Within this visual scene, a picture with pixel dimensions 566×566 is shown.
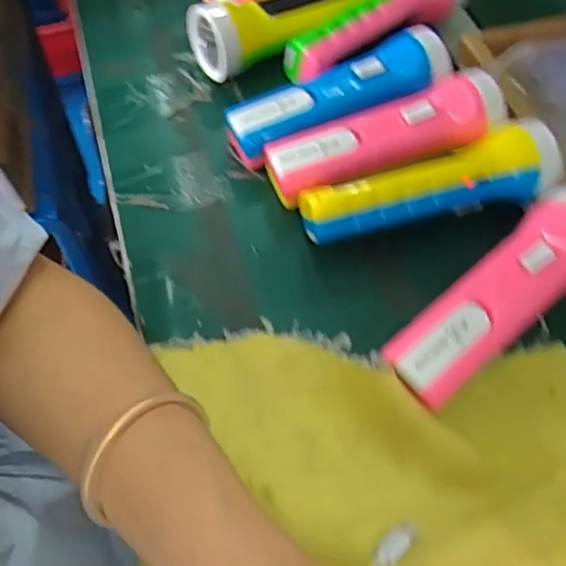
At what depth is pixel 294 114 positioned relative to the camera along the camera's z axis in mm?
377

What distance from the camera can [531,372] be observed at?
31.5cm

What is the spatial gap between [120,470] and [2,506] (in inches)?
5.44

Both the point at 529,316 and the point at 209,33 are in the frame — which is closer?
the point at 529,316

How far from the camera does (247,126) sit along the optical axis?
372mm

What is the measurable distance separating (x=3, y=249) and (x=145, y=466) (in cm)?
12.4

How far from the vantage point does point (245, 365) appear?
1.029ft

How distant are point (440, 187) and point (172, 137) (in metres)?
0.20

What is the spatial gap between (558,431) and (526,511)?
50 mm

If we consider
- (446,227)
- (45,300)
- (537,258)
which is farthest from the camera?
(446,227)

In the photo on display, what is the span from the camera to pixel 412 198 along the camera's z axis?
1.103ft

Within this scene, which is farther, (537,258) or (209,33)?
(209,33)

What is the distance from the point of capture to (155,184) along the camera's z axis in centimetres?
38.7

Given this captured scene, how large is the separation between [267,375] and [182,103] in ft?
0.77

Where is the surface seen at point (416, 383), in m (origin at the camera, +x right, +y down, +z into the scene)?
(0.071, 0.053, 0.289)

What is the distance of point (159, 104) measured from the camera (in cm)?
42.8

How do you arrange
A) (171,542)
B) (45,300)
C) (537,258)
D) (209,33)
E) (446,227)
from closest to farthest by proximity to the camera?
(171,542), (45,300), (537,258), (446,227), (209,33)

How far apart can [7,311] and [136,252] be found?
111 millimetres

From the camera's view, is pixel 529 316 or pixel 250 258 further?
pixel 250 258

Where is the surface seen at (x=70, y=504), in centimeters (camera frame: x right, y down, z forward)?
(-13.3, 13.8, 34.1)

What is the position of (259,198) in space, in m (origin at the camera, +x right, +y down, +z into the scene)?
(-0.016, -0.060, 0.384)

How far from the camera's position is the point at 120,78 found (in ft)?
1.44

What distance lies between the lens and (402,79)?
0.39m
